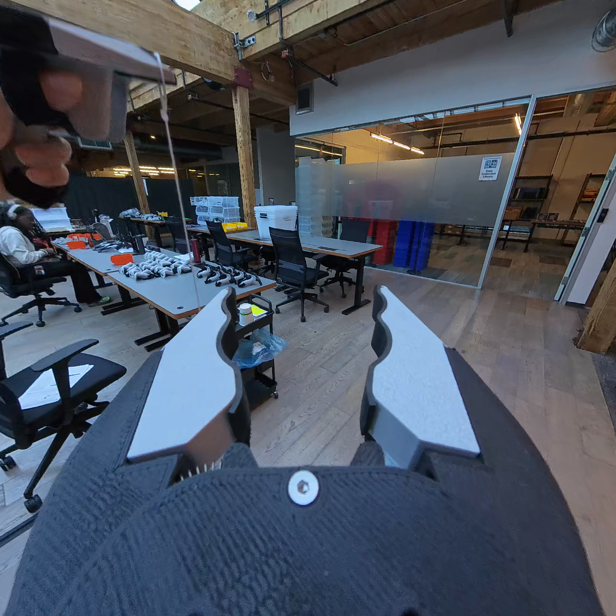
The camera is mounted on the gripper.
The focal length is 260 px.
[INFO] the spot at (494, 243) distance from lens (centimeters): 367
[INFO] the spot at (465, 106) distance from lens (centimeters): 340
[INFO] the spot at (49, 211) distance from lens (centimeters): 429
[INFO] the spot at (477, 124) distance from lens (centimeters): 345
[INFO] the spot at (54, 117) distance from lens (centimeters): 17
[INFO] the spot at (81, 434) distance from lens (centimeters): 150
